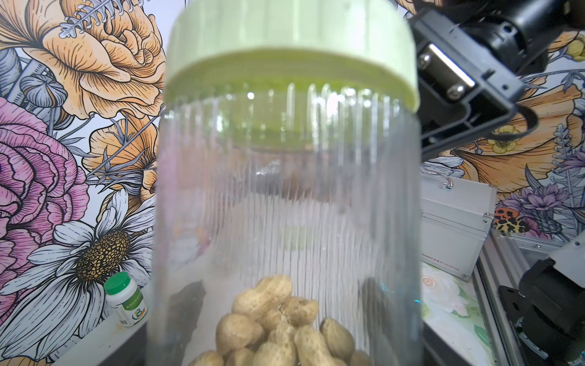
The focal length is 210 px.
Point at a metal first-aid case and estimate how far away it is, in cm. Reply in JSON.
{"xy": [458, 202], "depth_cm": 44.1}
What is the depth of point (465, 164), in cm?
56.2
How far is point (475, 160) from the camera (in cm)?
54.9
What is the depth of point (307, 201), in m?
0.054
